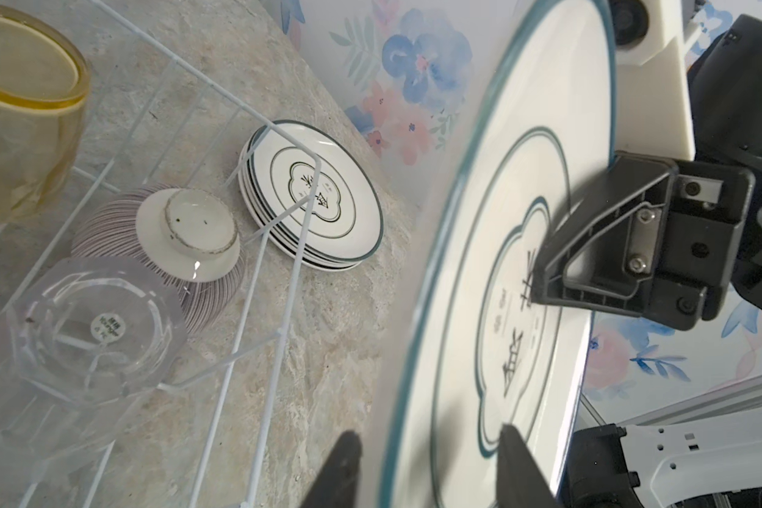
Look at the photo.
> Is the small purple-striped bowl located at (x=187, y=233) left or right of the robot hand? Use a full sentence.
Relative to the gripper, the small purple-striped bowl located at (x=187, y=233) is on the left.
> How far in the gripper's pointing direction does the small purple-striped bowl located at (x=187, y=233) lie beyond the fingertips in cm? Use a full sentence.
Depth-wise, along the approach, the small purple-striped bowl located at (x=187, y=233) lies in front of the fingers by 18.0 cm.
